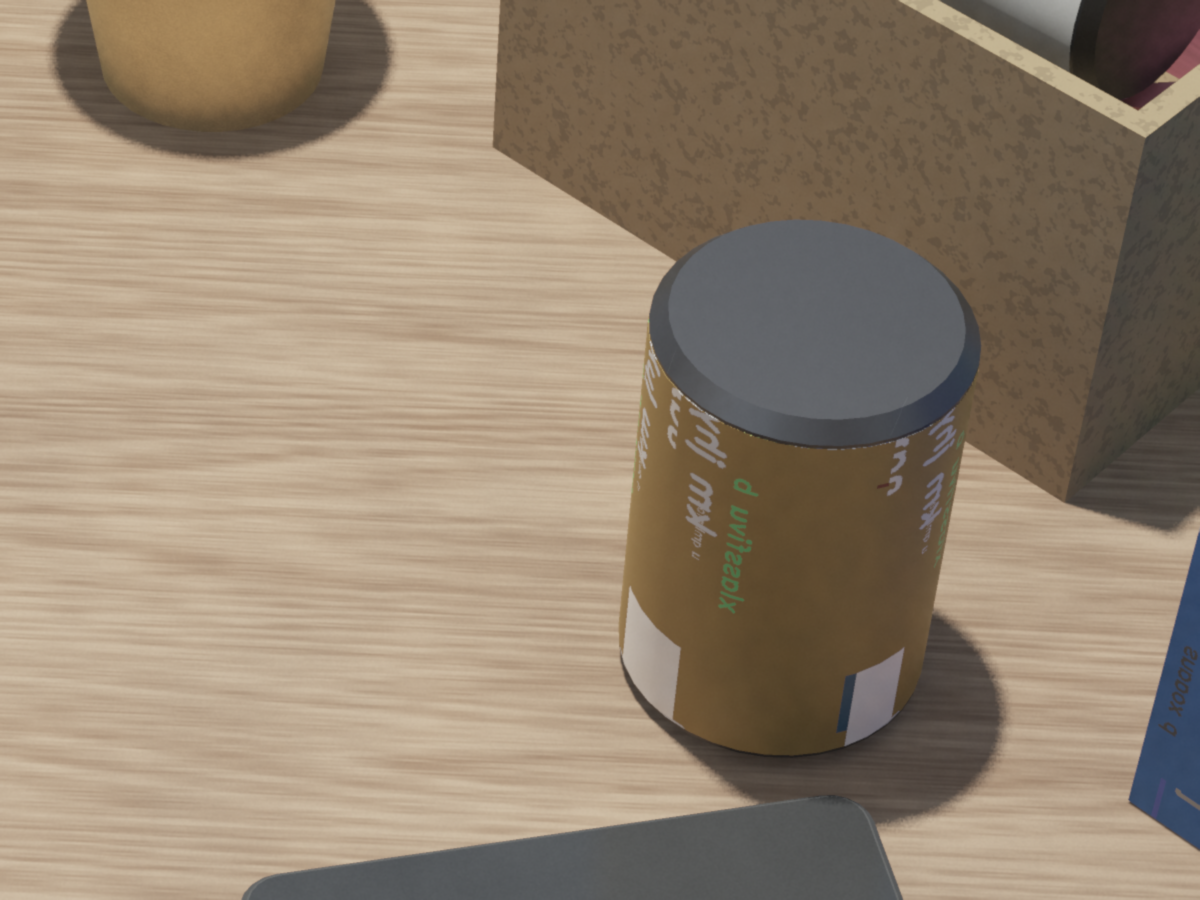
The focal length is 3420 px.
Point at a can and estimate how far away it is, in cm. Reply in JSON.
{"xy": [793, 484], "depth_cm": 73.9}
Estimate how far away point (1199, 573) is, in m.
0.747
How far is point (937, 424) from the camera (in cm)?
74.1
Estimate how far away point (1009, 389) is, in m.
0.867
